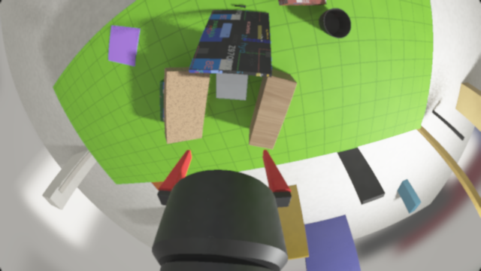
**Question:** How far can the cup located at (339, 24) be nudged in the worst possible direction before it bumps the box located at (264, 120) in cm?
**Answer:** 11.4

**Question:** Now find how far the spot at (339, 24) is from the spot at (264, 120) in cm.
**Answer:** 26.3

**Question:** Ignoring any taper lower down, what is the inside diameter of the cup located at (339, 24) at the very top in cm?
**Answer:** 5.8

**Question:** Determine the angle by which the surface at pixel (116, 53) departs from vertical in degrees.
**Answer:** 90

